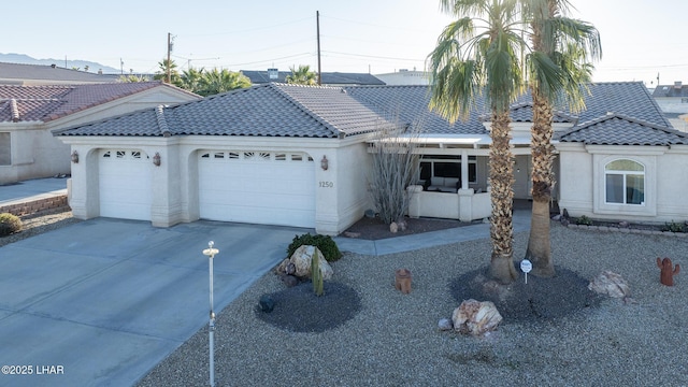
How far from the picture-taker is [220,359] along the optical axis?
8.65m

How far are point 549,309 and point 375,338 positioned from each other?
3.70 m

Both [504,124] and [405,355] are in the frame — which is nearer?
[405,355]

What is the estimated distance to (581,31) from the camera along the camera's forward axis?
1080 centimetres

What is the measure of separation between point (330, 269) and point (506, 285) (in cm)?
402

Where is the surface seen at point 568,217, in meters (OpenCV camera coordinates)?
(7.77, 0.84, 17.88)

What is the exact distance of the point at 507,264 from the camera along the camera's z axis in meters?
11.3

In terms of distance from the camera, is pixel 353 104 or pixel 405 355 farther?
pixel 353 104

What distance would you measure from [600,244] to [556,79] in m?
6.77

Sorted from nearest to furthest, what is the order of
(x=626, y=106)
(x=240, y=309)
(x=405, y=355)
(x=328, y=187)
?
(x=405, y=355)
(x=240, y=309)
(x=328, y=187)
(x=626, y=106)

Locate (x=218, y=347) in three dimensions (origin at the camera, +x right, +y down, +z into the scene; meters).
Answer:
(-2.20, 2.71, 9.07)

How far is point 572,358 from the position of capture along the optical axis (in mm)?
8555

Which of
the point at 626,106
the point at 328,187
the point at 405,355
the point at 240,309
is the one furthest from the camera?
the point at 626,106

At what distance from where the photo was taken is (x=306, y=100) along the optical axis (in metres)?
19.6

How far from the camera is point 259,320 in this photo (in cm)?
1011

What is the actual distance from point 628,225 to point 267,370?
1370 cm

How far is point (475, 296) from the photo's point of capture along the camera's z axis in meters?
11.0

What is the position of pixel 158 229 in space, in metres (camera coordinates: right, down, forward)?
(-6.14, 1.19, 17.06)

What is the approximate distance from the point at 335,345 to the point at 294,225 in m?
8.48

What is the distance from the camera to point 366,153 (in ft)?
61.6

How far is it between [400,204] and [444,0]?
24.6 ft

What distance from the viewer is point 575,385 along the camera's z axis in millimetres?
7754
